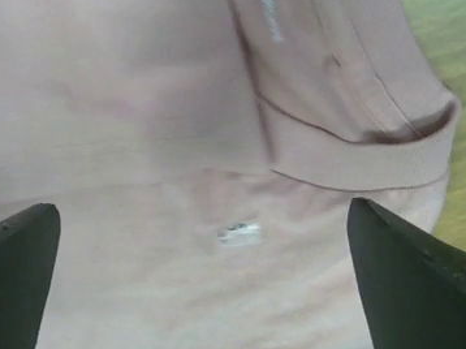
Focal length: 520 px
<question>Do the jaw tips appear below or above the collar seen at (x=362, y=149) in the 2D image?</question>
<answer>Below.</answer>
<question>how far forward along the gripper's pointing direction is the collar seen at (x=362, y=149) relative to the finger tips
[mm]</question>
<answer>Roughly 45 mm.</answer>
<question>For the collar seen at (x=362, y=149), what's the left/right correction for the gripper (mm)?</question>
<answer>Right by 60 mm.</answer>
